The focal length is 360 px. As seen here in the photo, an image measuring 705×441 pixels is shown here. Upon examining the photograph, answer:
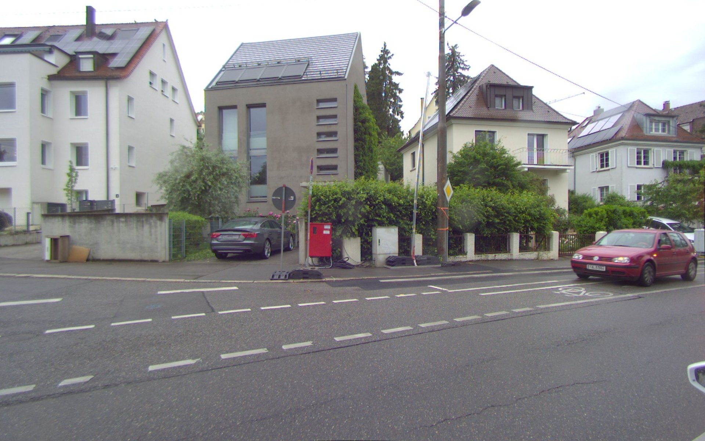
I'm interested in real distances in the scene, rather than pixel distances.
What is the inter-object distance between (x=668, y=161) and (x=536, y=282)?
3232cm

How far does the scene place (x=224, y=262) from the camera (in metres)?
11.2

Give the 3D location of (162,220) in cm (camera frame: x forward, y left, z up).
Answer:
(1157, 618, 8)

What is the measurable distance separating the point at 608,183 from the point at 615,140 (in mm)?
3600

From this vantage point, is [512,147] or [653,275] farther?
[512,147]

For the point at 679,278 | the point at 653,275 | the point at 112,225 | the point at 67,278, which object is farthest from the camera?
the point at 112,225

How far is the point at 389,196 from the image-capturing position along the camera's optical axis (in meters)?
11.7

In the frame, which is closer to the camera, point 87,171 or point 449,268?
point 449,268

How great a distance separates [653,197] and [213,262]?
106ft

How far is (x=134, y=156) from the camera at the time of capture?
23.4 metres

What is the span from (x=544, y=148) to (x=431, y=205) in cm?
1695

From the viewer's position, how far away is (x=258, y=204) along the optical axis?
1906 centimetres

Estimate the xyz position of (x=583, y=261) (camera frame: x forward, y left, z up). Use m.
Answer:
(10.28, -6.48, -1.04)

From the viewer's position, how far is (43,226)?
463 inches

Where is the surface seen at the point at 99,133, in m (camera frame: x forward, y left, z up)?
(21.83, 15.46, 5.20)

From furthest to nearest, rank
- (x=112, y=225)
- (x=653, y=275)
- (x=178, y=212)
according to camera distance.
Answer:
(x=178, y=212), (x=112, y=225), (x=653, y=275)

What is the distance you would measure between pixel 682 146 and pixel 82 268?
1733 inches

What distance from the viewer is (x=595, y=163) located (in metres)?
33.5

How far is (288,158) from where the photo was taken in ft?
61.7

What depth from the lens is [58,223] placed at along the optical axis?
11739mm

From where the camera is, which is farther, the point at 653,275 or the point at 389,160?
the point at 389,160

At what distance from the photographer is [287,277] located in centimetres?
875

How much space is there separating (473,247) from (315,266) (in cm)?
688
